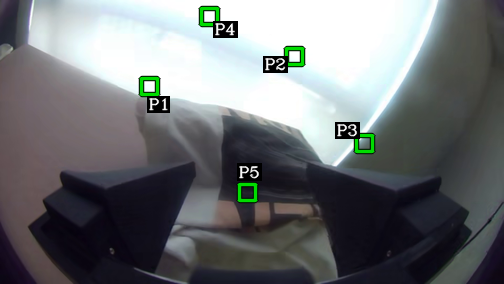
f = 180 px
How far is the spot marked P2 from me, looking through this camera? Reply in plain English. Approximately 0.454 metres.
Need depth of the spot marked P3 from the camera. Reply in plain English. It's about 0.577 metres away.
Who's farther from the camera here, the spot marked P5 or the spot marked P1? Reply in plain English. The farther one is the spot marked P1.
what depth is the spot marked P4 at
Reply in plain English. That's 0.400 metres.
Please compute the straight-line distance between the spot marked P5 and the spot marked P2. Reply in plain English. 0.384 metres
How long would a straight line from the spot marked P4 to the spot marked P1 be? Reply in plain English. Best guess: 0.253 metres.
